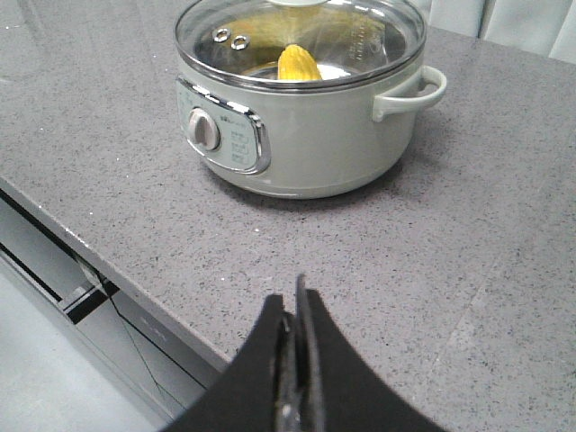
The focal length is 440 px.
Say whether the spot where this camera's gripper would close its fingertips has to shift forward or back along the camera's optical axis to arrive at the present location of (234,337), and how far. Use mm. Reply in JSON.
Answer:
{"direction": "forward", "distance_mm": 231}

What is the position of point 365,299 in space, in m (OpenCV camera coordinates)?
(0.067, 0.078, 0.368)

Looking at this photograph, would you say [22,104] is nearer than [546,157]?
No

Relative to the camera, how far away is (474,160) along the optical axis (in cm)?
49.4

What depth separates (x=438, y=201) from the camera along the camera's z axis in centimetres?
44.9

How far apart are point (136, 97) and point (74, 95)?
8.6 centimetres

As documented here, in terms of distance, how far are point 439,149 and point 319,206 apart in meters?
0.166

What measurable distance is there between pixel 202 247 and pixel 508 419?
27.4cm

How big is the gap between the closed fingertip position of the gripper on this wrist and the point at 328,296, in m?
0.260

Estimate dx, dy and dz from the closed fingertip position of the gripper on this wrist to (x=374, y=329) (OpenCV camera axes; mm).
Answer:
(67, 65, 232)

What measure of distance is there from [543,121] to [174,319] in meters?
0.485

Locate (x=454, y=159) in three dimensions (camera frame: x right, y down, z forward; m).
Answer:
(0.188, -0.051, 0.495)

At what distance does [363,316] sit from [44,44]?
0.682 meters

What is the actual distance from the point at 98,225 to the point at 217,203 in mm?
116

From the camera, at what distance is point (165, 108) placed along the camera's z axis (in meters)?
0.584

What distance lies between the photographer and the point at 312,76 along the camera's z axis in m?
0.454

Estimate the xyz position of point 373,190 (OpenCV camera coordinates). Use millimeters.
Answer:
(93, -16, 462)

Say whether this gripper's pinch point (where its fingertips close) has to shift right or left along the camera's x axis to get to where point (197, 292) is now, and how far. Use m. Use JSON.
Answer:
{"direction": "left", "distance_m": 0.078}

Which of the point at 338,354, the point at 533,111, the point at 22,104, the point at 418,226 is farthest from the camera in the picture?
the point at 22,104

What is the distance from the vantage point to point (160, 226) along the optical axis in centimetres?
43.3

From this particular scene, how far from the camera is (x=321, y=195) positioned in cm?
42.7

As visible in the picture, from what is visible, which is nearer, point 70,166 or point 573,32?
point 70,166

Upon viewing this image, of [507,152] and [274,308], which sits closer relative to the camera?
[274,308]

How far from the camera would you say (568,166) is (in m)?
0.483

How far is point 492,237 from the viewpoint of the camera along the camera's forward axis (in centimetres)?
41.4

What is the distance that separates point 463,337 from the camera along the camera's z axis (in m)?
0.343

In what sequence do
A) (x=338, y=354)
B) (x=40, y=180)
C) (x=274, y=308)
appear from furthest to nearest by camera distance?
1. (x=40, y=180)
2. (x=274, y=308)
3. (x=338, y=354)
